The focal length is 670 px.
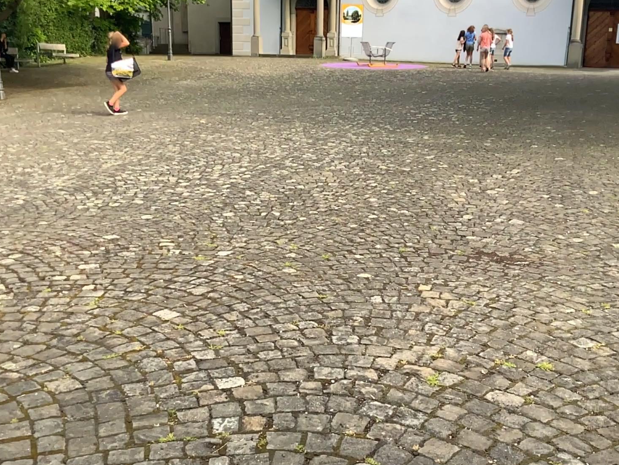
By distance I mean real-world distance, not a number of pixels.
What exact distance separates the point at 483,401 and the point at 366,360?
1.59 feet

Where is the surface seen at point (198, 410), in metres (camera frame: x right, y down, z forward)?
(-0.35, 0.56, 2.12)

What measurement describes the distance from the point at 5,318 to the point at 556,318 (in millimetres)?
2411

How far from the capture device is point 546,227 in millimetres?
4784

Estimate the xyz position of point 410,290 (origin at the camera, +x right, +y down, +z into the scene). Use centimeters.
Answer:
(51, 29, 340)

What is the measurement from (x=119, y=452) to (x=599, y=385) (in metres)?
1.61

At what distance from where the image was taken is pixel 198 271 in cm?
369

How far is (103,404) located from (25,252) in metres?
2.13

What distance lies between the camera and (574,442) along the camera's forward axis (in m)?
1.96

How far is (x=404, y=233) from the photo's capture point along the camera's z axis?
180 inches

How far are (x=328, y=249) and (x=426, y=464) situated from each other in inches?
94.3

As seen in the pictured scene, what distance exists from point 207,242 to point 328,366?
6.50ft

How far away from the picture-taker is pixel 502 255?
13.4 feet

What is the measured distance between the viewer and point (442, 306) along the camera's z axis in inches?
125

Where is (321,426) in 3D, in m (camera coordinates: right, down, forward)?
(0.04, 0.58, 2.03)

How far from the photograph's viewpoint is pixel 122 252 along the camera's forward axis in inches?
159

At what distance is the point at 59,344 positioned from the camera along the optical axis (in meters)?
2.65

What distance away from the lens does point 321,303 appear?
319cm
